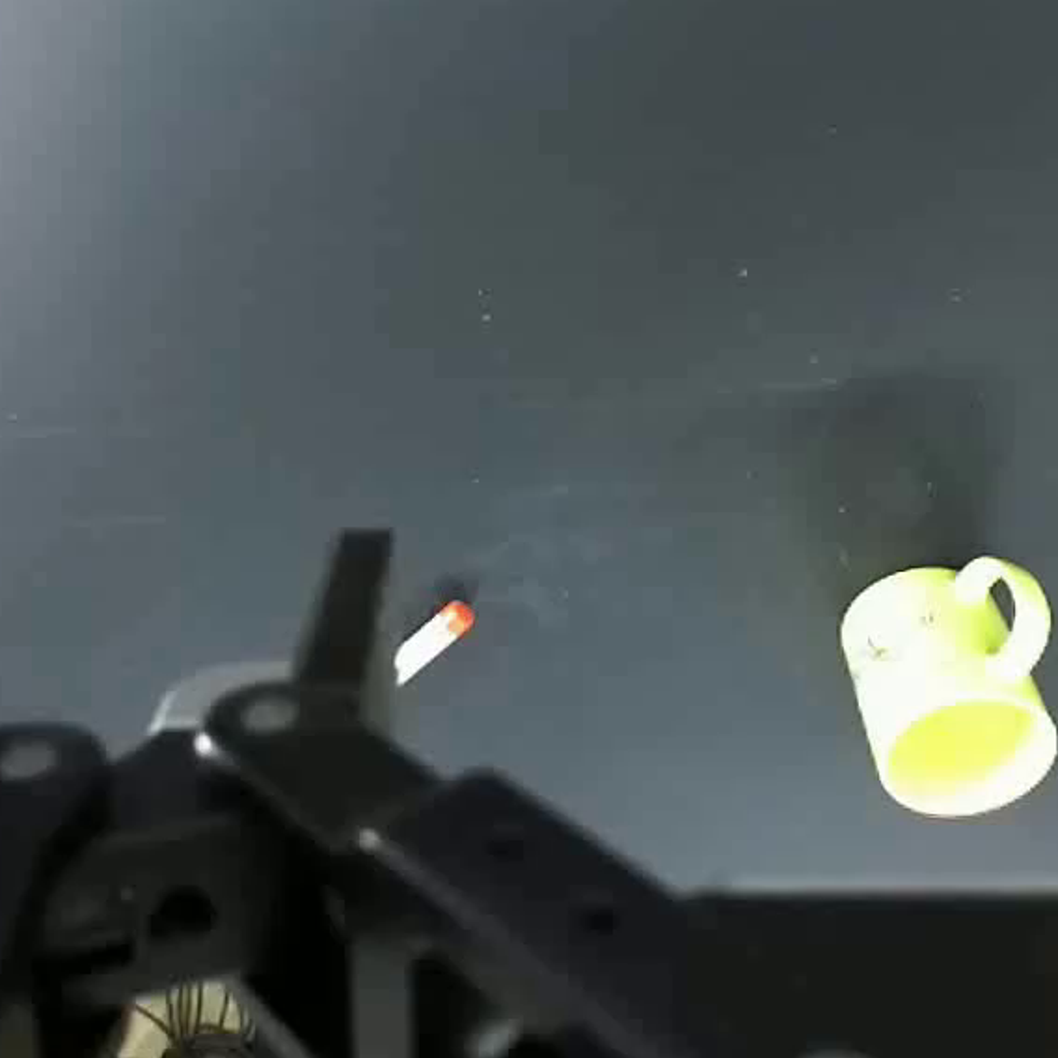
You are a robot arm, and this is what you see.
- Work out the camera-relative left/right, up/down and forward/back move that takes the marker at <455, 615> to the spot where the cup at <960, 727> is.
A) right by 0.259 meters, down by 0.053 meters, back by 0.031 meters B) right by 0.259 meters, up by 0.053 meters, back by 0.031 meters C) left by 0.259 meters, up by 0.053 meters, back by 0.031 meters D) left by 0.259 meters, down by 0.053 meters, back by 0.031 meters
- A) right by 0.259 meters, down by 0.053 meters, back by 0.031 meters
- Is the cup too wide for the robot's fingers, which open to 0.047 meters?
A) No B) Yes
- B) Yes
